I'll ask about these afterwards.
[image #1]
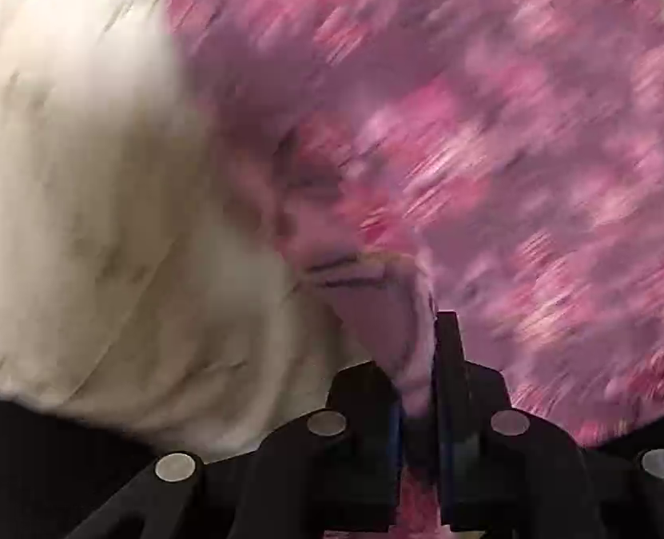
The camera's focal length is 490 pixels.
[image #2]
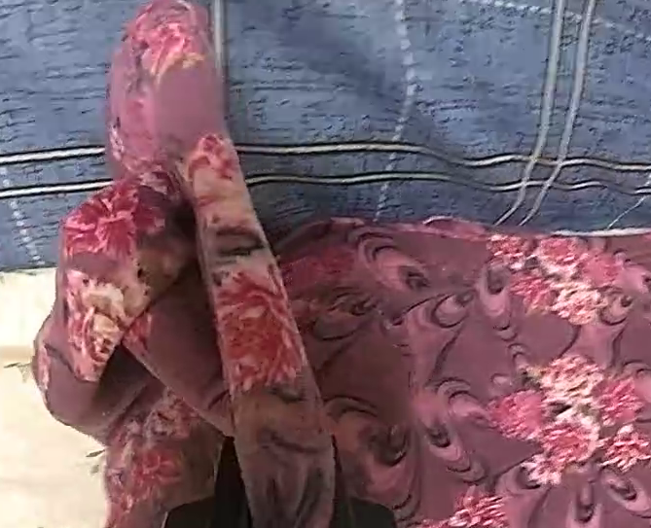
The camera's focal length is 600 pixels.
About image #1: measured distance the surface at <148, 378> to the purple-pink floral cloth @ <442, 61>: 18 centimeters
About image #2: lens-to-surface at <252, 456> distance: 9 centimeters
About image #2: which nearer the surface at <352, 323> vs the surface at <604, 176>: The surface at <352, 323>
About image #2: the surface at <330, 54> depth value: 21 centimeters
